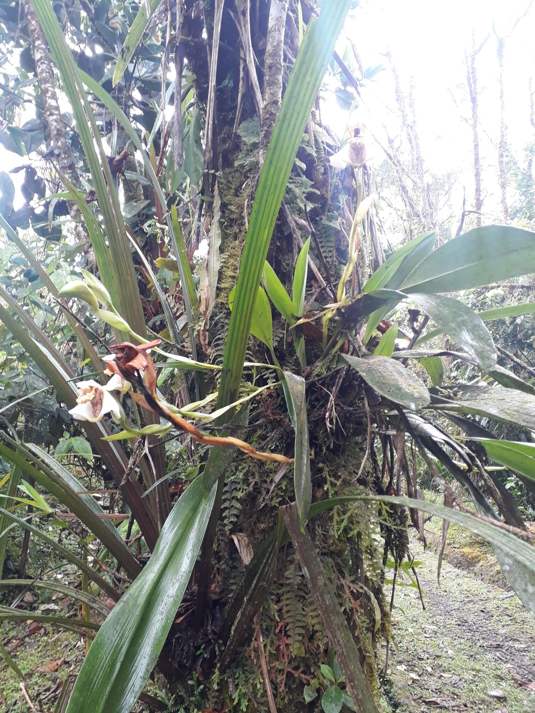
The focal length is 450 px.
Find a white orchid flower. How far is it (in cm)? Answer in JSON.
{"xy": [95, 402], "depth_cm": 46.1}
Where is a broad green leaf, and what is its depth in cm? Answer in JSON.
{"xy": [301, 443], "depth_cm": 46.5}
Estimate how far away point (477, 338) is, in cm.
49.2
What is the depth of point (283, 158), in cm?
43.9
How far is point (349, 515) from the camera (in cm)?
65.4
